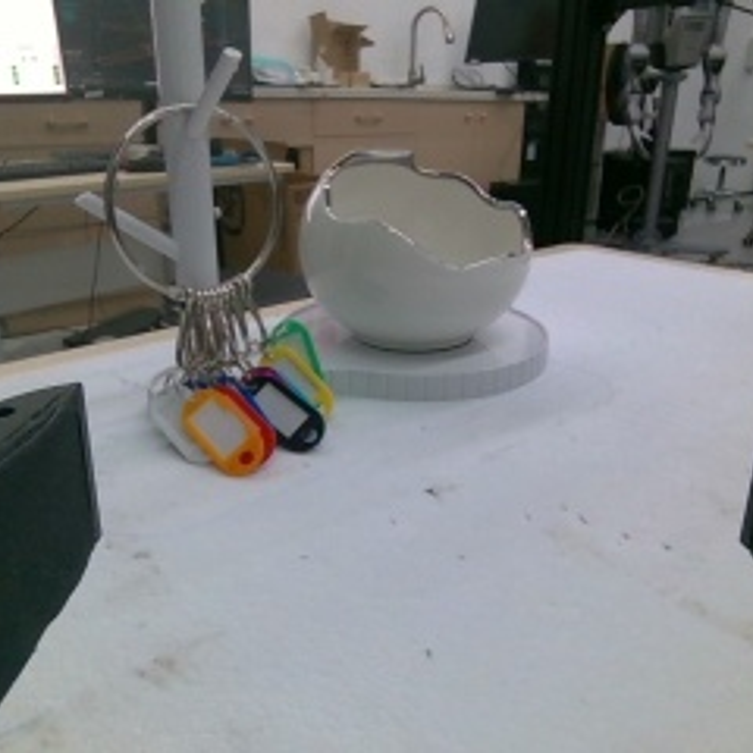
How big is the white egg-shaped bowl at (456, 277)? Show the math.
Physical size ≈ 12.4 cm
Edge pixels: (308, 206), (507, 306)
Apparent size = √((507 − 308)² + (306 − 206)²) = 223 px
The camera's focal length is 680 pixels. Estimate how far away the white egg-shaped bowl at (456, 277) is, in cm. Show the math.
Distance from the camera = focal length × physical size / apparent size = 680 × 12.4 / 223 = 37.8 cm
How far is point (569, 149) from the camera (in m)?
1.71
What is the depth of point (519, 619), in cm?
20.8
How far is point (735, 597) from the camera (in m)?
0.22
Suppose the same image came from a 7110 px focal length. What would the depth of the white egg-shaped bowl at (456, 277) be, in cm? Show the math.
Distance from the camera = focal length × physical size / apparent size = 7110 × 12.4 / 223 = 395.4 cm
